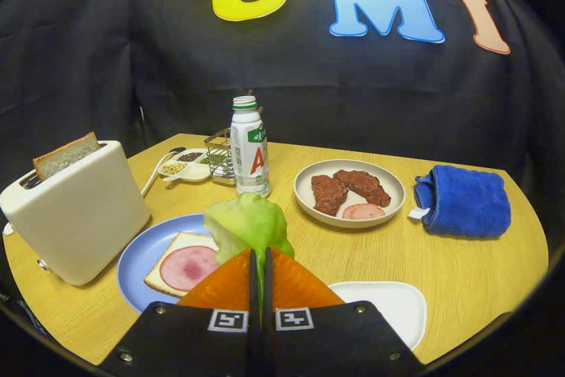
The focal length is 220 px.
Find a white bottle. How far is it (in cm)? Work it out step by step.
Pixel: (249, 148)
Endpoints: (231, 148), (267, 145)
Span in pixels = √((267 − 231)² + (148 − 145)²) = 36 px
Actual span ≈ 5.9 cm
Distance from the camera = focal length × actual span ÷ span in pixels = 220 × 5.9 ÷ 36 = 36.1 cm
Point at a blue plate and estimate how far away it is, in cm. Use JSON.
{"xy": [137, 260], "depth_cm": 22.7}
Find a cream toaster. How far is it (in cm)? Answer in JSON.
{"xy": [79, 216], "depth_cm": 19.5}
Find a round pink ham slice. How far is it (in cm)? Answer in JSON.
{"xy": [188, 267], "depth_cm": 22.1}
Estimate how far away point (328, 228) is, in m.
0.31
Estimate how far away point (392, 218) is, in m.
0.31
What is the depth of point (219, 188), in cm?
45.0
